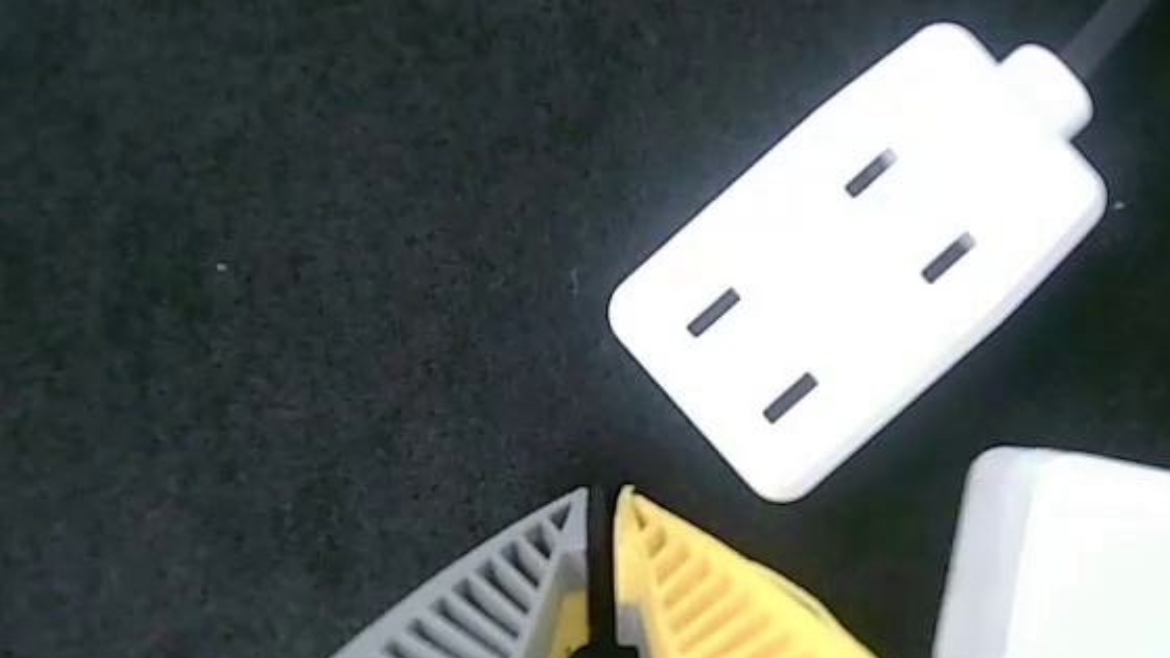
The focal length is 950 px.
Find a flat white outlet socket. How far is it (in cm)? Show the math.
Pixel: (857, 283)
Edges: (686, 413), (1070, 72)
Size in the image = √((1070 − 686)² + (413 − 72)²) = 514 px
Real size ≈ 5.5 cm
Depth = focal length × real size ÷ size in the image = 950 × 5.5 ÷ 514 = 10.2 cm
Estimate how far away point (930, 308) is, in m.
0.10
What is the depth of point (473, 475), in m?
0.12
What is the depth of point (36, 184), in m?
0.12
